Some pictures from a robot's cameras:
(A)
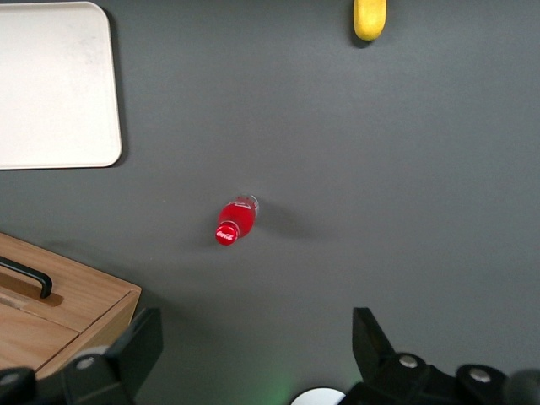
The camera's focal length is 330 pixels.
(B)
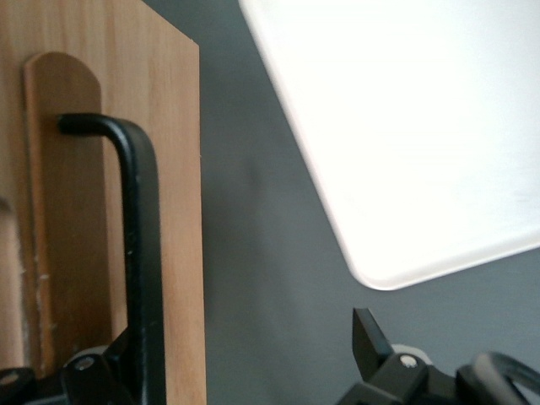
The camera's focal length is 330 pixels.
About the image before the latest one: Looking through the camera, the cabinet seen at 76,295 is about 53.9 centimetres away.
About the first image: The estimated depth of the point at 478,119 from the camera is 56.4 centimetres.
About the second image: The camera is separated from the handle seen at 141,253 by 10.6 centimetres.
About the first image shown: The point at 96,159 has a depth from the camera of 58.4 centimetres.
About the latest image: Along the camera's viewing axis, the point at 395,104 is 33.8 centimetres out.
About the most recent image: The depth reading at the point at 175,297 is 17.7 centimetres.
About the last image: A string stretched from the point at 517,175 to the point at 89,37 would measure 36.6 centimetres.
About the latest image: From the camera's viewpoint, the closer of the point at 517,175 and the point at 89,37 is the point at 89,37.
